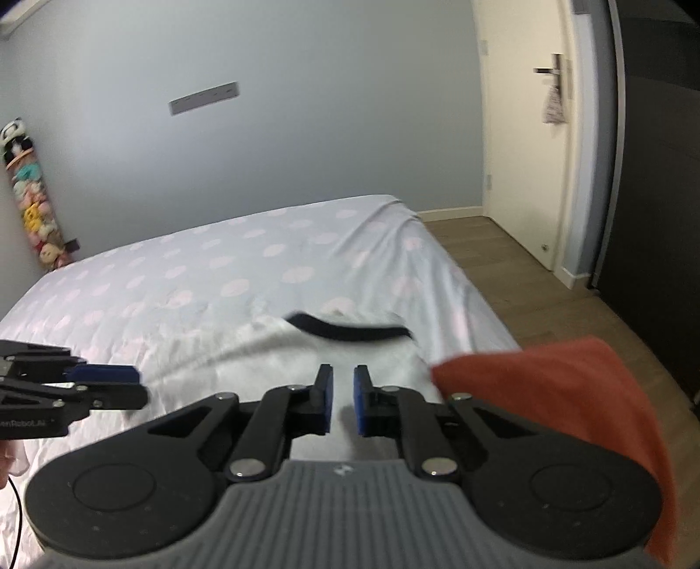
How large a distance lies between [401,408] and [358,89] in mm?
1897

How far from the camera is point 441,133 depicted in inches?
68.69

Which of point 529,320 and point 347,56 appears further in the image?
point 347,56

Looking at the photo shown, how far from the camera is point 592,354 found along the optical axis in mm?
265

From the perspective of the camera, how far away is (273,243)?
932mm

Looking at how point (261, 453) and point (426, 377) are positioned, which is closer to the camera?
point (261, 453)

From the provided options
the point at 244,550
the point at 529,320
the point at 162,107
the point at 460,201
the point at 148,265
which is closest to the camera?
the point at 244,550

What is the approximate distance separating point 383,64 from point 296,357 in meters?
1.866

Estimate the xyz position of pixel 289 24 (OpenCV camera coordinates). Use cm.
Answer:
(-30.8, -147.8, 132.6)

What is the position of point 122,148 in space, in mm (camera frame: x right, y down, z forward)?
(-1377, -897, 1522)

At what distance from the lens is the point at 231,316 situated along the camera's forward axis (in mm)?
653

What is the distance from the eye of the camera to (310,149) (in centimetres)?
173.3

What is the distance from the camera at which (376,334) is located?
226 millimetres

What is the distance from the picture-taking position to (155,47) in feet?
4.092

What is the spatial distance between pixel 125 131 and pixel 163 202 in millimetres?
546

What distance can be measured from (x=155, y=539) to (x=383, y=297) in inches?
24.28

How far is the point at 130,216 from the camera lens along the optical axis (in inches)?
68.48

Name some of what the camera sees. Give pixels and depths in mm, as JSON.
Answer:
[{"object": "shirt", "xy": [271, 350], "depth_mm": 222}, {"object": "bed", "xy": [263, 272], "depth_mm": 794}, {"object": "rust-orange cloth", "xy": [547, 394], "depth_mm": 229}]
